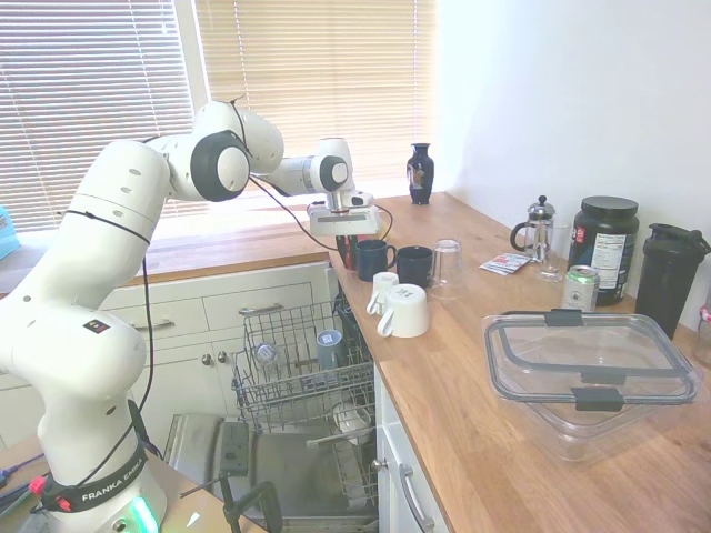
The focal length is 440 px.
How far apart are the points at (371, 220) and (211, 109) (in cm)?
50.9
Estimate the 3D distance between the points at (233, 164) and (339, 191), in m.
0.473
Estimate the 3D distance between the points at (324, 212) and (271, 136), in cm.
38.0
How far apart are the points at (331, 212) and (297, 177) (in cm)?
16.0
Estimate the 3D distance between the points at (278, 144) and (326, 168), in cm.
19.6
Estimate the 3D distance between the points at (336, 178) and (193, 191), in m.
0.425
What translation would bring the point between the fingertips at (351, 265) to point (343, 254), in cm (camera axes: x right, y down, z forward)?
-2.1, -3.1, -1.7
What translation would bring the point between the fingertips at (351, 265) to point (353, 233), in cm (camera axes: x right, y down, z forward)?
0.6, -8.7, -5.0
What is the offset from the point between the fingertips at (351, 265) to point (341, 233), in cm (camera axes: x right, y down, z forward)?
-2.7, -8.7, -4.4
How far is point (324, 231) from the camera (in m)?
1.197
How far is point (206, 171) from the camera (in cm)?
64.7
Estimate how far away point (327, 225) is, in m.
1.189
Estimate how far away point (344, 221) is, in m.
1.165
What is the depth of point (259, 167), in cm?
83.1
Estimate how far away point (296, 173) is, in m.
1.043
